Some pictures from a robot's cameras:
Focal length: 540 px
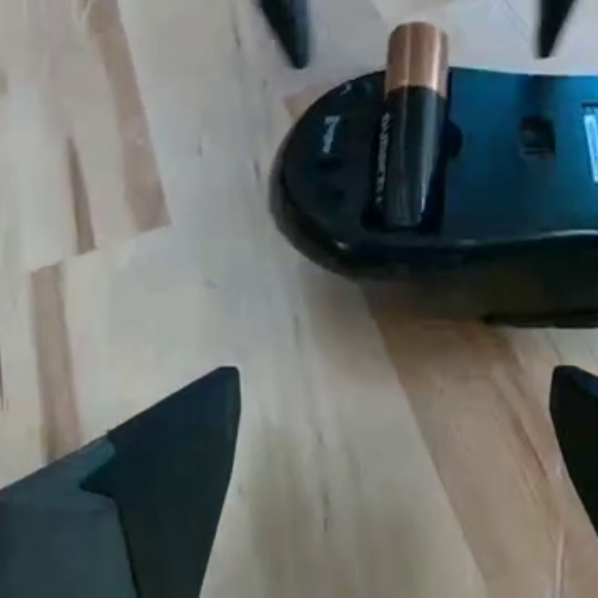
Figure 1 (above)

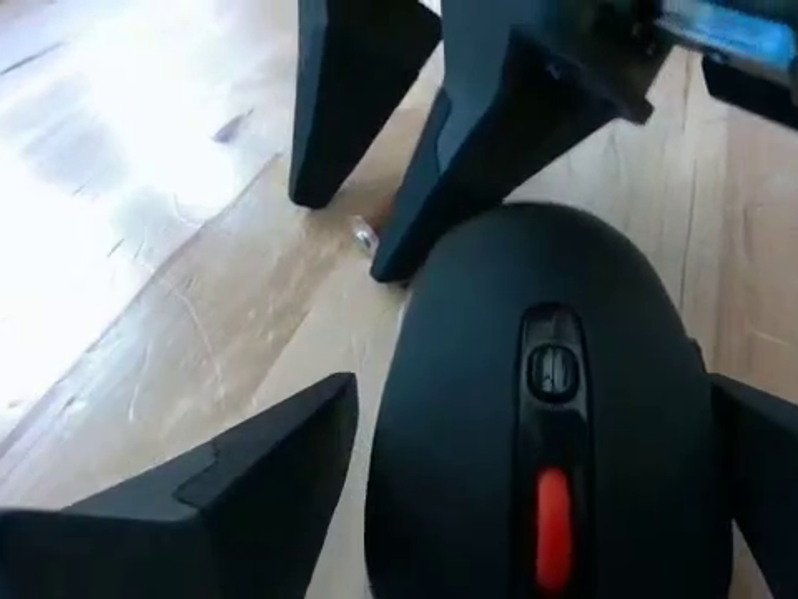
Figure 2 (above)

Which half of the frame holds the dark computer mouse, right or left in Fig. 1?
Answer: right
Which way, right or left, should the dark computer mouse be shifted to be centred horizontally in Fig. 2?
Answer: left
